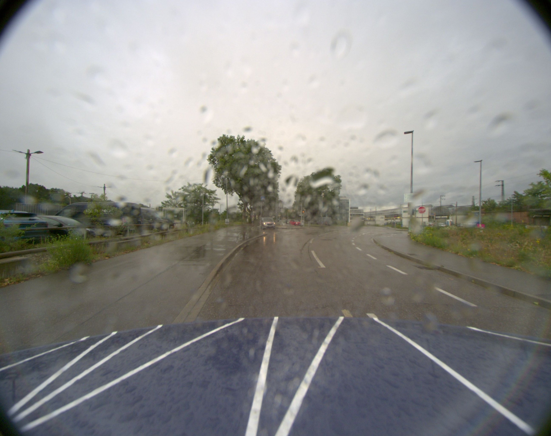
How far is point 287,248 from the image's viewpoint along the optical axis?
10.4 meters

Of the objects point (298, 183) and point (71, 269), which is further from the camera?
point (298, 183)

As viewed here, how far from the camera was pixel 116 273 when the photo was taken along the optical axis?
5.29 m

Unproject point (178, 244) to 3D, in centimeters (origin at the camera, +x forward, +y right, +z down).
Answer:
(1047, -534, 134)

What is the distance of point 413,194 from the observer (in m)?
15.7

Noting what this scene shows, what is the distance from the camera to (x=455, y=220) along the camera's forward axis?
2448 inches

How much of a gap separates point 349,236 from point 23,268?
18021 millimetres

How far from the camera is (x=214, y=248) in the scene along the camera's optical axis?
9670 millimetres

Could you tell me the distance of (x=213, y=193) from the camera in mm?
28618

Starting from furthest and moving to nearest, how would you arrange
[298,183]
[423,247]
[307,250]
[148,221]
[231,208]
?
1. [231,208]
2. [298,183]
3. [148,221]
4. [423,247]
5. [307,250]

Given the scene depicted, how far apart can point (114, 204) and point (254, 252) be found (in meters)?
10.4

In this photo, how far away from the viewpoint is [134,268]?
19.1ft

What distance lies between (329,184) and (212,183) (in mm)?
42573

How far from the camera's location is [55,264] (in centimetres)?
500

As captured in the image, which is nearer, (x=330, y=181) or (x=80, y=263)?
(x=80, y=263)

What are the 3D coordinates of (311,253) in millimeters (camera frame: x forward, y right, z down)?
(8714, 1567, 1507)

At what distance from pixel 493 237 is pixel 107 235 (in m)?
21.7

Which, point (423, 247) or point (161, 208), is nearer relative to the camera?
point (423, 247)

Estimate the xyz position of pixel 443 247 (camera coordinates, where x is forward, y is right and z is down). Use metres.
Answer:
(9.09, 7.85, 1.30)

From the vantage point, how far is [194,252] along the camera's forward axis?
8599mm

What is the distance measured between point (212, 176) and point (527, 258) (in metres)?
57.6

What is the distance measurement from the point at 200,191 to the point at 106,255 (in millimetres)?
23192

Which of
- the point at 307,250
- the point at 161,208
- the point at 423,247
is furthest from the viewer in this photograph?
the point at 161,208
